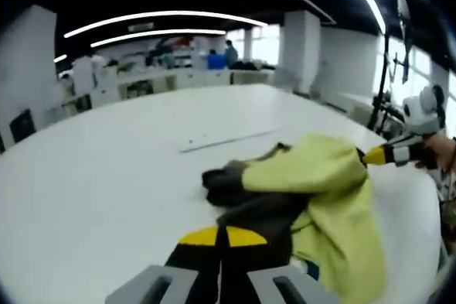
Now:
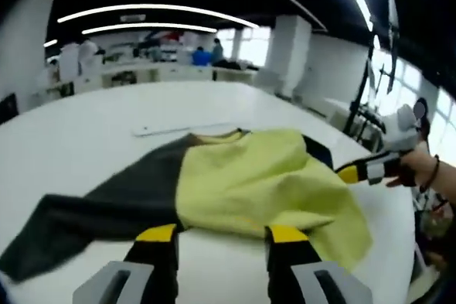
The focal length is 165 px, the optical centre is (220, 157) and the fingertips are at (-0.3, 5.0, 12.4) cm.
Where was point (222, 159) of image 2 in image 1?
[278, 174]
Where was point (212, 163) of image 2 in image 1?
[270, 181]
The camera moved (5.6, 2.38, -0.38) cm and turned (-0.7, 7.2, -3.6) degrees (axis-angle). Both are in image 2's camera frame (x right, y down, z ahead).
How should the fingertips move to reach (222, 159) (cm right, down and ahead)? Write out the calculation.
Same point in image 1: (278, 174)
Lens distortion: too large to triangulate
Depth by eye ≈ 26.2 cm
Right of the camera = (x − centre x) × depth ÷ focal length = (222 − 220) × 26.2 ÷ 165 = 0.3 cm
Down from the camera = (y − centre y) × depth ÷ focal length = (159 − 157) × 26.2 ÷ 165 = 0.3 cm
Offset = (right, down, depth) − fingertips = (0.3, 0.3, 26.2) − (-0.3, 5.0, 12.4) = (0.6, -4.7, 13.8) cm
Between the fingers? no
